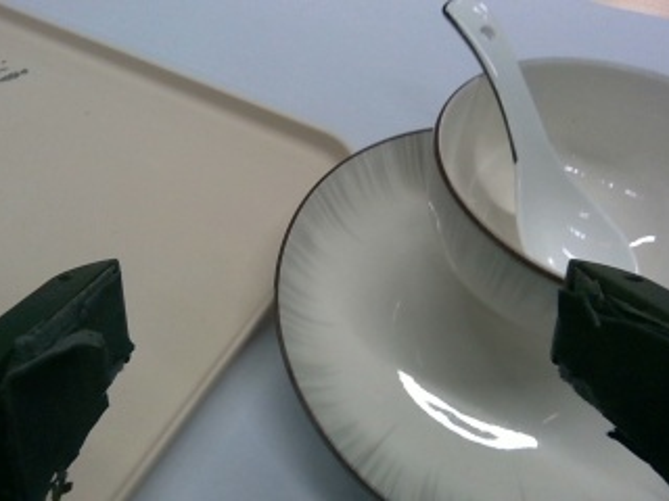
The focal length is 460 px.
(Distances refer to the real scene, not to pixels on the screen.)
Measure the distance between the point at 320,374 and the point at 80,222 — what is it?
14.9 cm

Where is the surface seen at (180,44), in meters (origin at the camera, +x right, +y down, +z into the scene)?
(-0.109, -0.146, 0.314)

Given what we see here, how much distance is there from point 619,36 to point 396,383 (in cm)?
30.2

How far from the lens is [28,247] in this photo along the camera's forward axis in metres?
0.213

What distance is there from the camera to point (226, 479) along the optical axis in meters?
0.163

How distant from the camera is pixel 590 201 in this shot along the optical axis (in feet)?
0.622

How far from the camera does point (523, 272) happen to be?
13.3cm

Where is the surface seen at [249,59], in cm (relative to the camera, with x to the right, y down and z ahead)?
(-5.8, -13.1, 30.6)

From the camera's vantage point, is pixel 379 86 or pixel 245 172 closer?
pixel 245 172

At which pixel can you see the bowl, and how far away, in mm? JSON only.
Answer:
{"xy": [653, 157], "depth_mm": 186}

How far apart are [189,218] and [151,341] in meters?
0.067

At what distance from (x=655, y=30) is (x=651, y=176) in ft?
0.704

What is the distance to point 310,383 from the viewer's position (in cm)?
15.9

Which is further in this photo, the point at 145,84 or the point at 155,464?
the point at 145,84

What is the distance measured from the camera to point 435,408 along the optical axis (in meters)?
0.175

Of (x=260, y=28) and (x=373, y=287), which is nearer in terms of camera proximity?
(x=373, y=287)

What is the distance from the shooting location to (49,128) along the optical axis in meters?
0.262

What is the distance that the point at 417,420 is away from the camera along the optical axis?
0.563 ft

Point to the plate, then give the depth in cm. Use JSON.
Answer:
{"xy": [381, 345], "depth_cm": 18.7}
